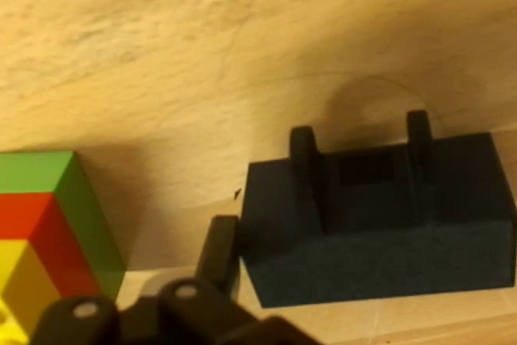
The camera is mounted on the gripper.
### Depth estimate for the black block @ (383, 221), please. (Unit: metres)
0.145 m

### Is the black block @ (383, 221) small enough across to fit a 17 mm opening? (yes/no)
no

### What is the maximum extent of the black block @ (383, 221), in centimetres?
7.2 cm

